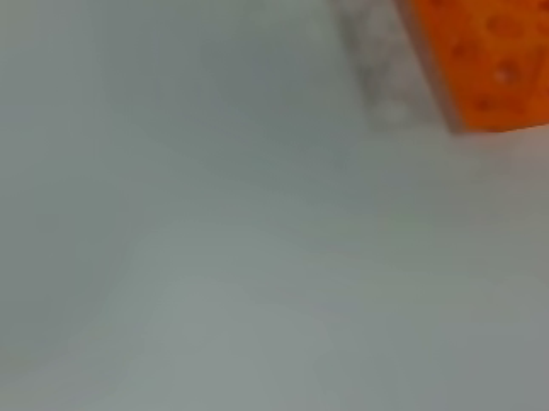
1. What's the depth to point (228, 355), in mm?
383 mm
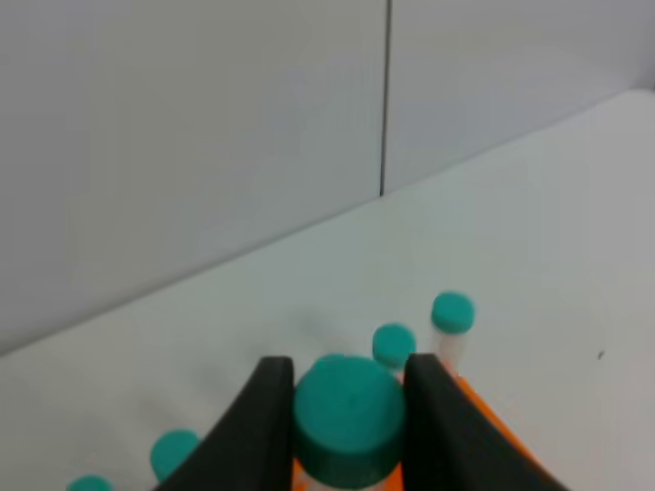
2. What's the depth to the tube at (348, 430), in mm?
101 mm
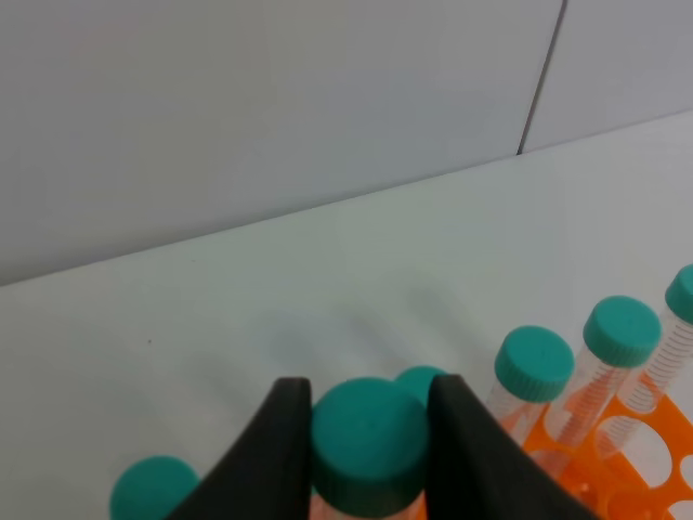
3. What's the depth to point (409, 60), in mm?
372 mm
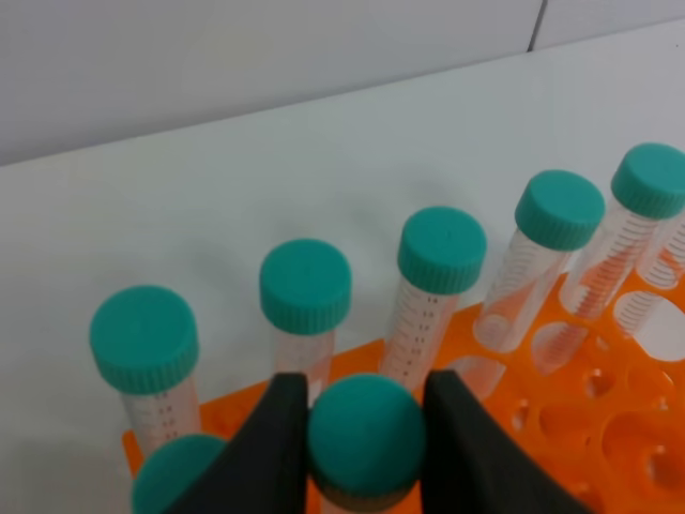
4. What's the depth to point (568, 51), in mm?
457 mm
